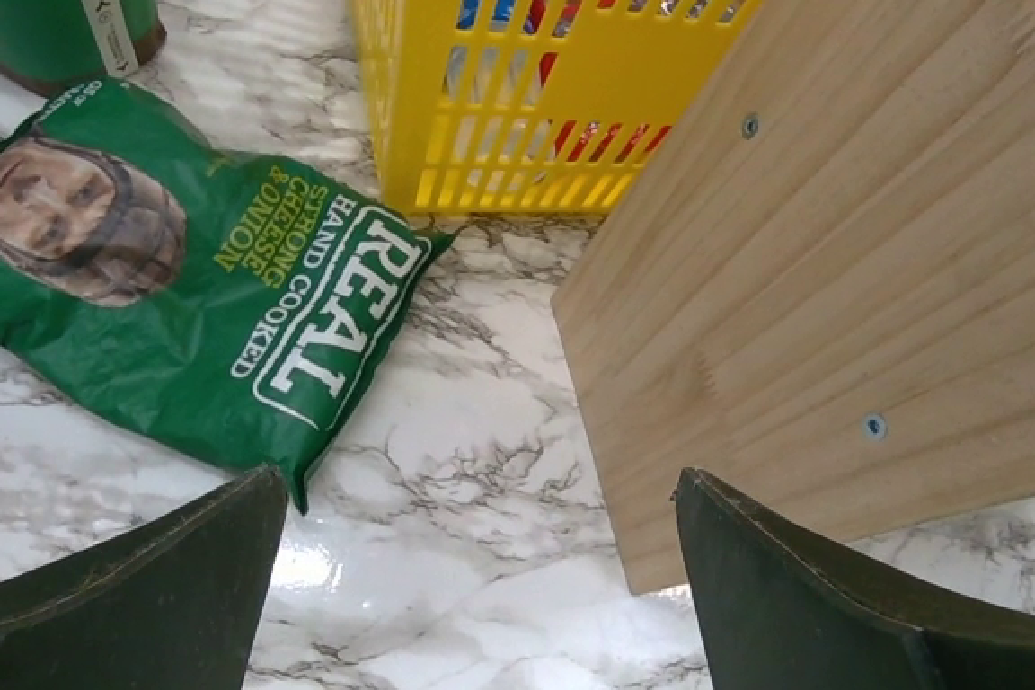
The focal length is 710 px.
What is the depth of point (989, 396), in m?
0.202
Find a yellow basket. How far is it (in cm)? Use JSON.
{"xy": [525, 117], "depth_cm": 37.6}
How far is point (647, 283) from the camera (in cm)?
36.2
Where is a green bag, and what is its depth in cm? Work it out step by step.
Position in the image: (209, 297)
Endpoints: (101, 413), (231, 153)
Span in the image = sqrt((231 - 101)**2 + (413 - 153)**2) = 291 px
True span ~ 15.3 cm
Depth = focal length * true span / span in the image = 710 * 15.3 / 291 = 37.3 cm
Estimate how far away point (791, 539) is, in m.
0.102
